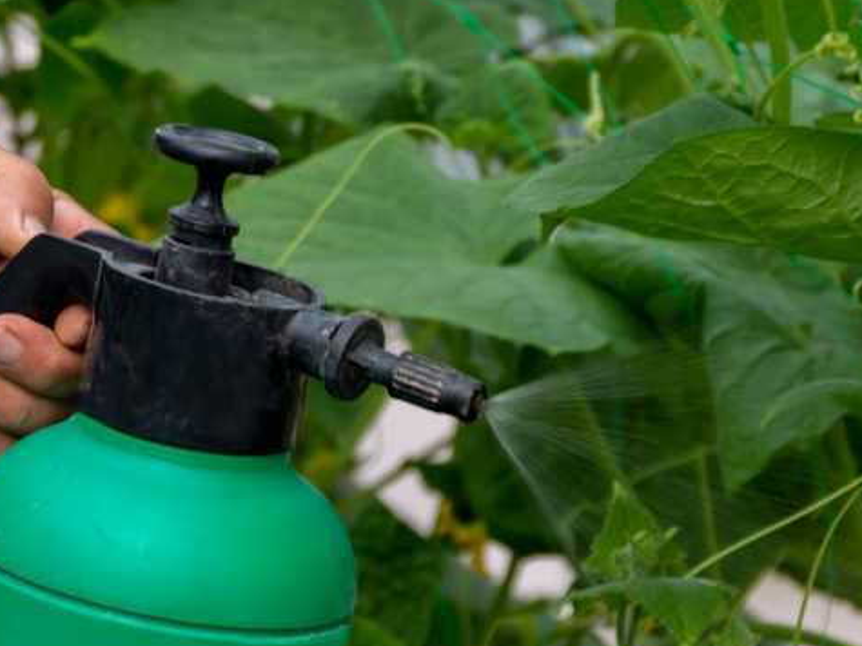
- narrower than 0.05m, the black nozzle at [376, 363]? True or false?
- true
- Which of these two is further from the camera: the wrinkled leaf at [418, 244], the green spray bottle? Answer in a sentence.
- The wrinkled leaf is the more distant one.
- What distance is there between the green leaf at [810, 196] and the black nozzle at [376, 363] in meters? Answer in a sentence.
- It's about 0.17m.
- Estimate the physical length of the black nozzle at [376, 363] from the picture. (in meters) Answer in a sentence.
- My estimate is 0.07m.
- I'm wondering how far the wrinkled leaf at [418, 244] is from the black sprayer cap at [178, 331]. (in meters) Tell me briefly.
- Around 0.47m, point to point.
